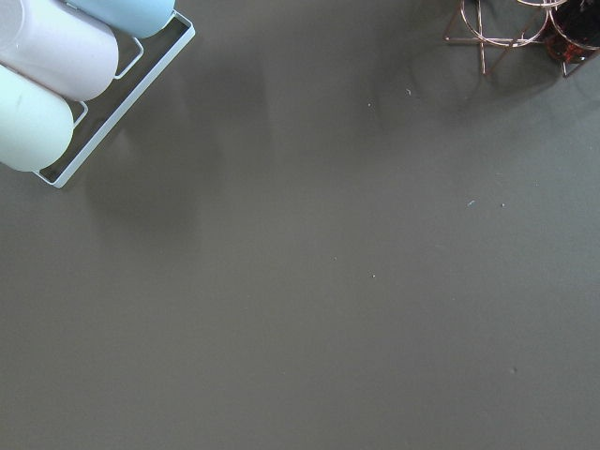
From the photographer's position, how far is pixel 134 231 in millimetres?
448

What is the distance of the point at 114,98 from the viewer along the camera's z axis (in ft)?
1.554

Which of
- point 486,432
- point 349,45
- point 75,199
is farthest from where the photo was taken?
point 349,45

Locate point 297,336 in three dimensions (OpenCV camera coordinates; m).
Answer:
(-0.003, 0.107, 0.430)

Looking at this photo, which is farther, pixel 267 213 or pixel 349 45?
pixel 349 45

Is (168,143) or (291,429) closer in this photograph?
(291,429)

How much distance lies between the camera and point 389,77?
0.477m

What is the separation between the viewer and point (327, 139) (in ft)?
1.525

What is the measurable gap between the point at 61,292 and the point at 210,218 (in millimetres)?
166

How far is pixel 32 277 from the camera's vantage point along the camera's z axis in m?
0.440

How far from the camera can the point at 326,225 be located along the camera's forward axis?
17.66 inches

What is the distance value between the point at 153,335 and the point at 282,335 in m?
0.128

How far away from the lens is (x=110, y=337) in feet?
1.411

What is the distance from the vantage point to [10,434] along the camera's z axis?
414mm

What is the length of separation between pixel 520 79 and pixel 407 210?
0.197m

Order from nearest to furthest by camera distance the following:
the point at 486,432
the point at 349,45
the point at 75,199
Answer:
the point at 486,432
the point at 75,199
the point at 349,45

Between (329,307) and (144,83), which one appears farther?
(144,83)

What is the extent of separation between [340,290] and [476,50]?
30.6cm

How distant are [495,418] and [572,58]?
0.383 m

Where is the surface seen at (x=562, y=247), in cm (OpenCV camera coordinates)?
(26.8, 2.0, 44.4)

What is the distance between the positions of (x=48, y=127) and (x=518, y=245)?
0.449 m

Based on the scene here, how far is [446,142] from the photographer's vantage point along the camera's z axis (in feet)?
1.522

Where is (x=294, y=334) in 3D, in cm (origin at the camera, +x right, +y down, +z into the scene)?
(-0.6, 10.5, 43.0)
